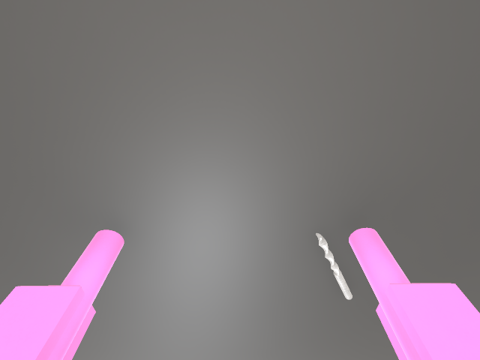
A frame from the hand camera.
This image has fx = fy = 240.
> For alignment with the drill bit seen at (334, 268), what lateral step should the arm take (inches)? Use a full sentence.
The side offset from the fingertips to the drill bit seen at (334, 268) works out to 2.3 inches right.
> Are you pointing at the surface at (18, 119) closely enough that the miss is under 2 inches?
No.
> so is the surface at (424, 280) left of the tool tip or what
No.
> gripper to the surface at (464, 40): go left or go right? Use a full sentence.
To reach the surface at (464, 40), the hand has to go right.
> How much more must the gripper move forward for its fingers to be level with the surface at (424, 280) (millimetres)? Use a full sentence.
The surface at (424, 280) lies ahead of the gripper tips, along the gripper axis, by 11 millimetres.
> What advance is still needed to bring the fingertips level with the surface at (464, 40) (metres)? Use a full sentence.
Moving straight along its axis, the tool tip reaches the level of the surface at (464, 40) after 0.012 metres.
